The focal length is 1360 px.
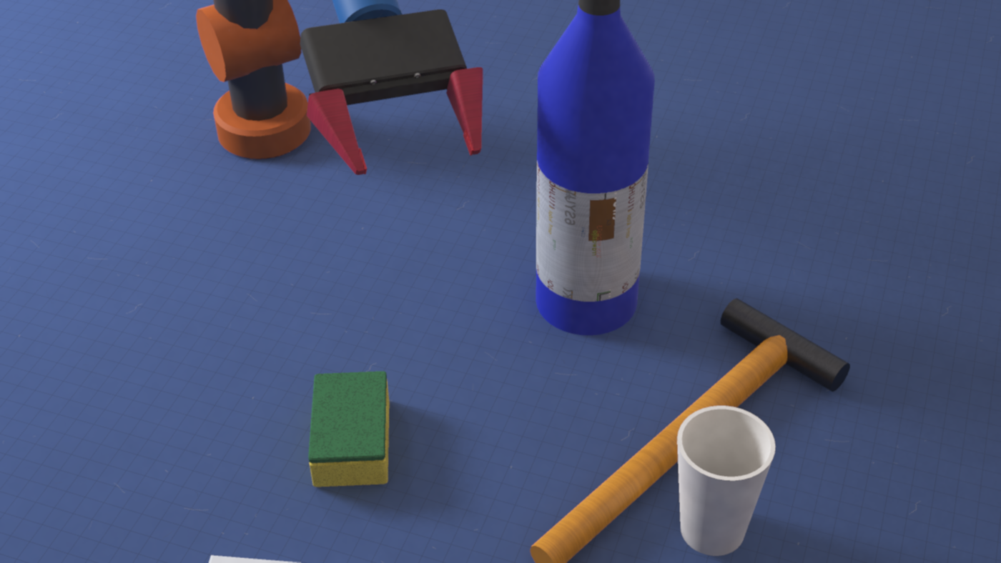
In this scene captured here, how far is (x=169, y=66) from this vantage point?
145.2cm

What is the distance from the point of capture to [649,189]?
4.235ft

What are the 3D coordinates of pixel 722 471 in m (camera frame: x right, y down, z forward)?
(0.162, 0.139, 0.993)

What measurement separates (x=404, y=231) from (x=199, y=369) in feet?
0.773

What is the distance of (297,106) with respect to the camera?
1.336 m

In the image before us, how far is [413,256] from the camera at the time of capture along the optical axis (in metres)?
1.226

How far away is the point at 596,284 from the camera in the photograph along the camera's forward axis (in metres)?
1.110

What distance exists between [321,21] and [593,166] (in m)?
0.591

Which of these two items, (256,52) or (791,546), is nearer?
(791,546)

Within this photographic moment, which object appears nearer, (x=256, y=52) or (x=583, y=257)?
(x=583, y=257)

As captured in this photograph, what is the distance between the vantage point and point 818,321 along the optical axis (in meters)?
1.159

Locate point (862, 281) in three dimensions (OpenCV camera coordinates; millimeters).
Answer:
(318, 0, 1195)

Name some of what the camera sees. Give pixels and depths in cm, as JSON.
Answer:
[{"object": "sponge", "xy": [349, 429], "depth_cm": 103.1}, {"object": "cup", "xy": [713, 496], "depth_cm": 92.8}]

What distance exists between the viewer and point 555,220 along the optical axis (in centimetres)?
107.7

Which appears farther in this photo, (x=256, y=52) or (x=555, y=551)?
(x=256, y=52)

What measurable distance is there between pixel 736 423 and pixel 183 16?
34.06 inches

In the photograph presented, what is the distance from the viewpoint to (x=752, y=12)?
4.972 ft

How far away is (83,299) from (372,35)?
376mm
